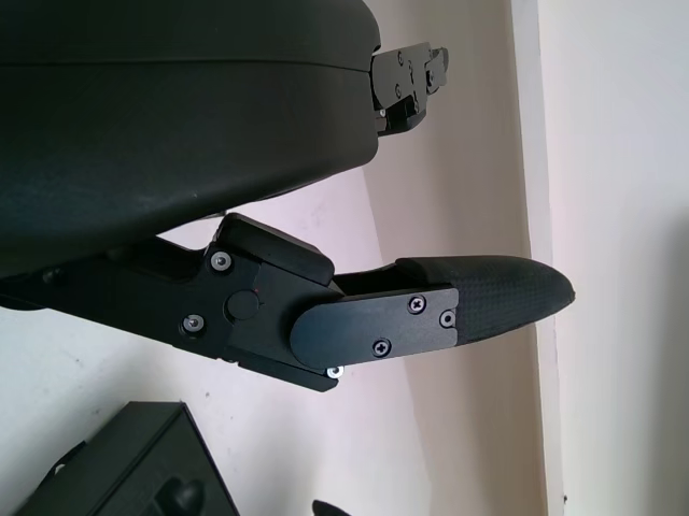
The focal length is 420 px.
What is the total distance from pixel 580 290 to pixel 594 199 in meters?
0.153

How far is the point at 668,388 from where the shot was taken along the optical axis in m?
0.718

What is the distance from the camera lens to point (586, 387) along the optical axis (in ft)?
2.456

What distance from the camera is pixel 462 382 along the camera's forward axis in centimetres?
72.0

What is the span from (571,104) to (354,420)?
1.634 ft

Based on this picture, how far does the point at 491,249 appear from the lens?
615mm

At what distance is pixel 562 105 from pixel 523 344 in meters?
0.356

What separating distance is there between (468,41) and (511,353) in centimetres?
46.4

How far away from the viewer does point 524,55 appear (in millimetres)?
486

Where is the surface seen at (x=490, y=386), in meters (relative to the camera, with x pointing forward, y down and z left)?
(0.712, 0.224, -0.248)

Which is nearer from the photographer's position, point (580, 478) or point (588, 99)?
point (588, 99)

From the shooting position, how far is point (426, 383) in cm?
73.2

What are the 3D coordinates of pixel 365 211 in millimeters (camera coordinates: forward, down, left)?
(611, -62, -32)

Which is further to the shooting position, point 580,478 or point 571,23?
point 580,478

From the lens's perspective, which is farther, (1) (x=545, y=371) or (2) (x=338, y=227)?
(1) (x=545, y=371)

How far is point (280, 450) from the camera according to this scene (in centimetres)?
34.1

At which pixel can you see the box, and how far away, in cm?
(118, 462), 17.1 cm

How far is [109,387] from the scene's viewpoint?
0.204m
